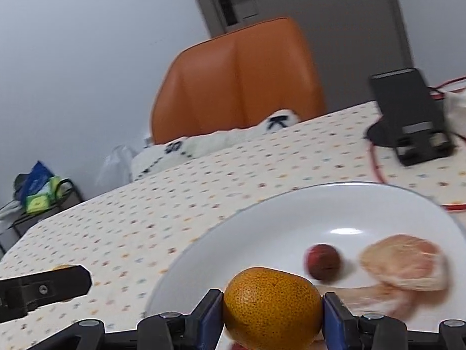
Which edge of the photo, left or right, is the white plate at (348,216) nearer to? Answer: right
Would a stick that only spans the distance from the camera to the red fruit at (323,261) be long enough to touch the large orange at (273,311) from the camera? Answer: yes
